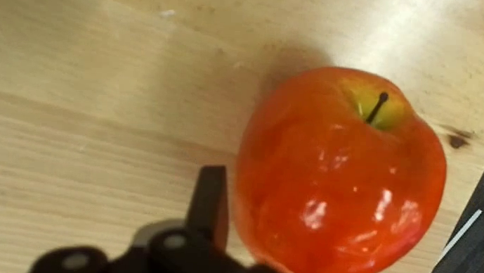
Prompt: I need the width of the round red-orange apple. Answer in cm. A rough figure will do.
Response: 8 centimeters

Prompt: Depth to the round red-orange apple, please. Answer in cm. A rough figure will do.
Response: 16 centimeters

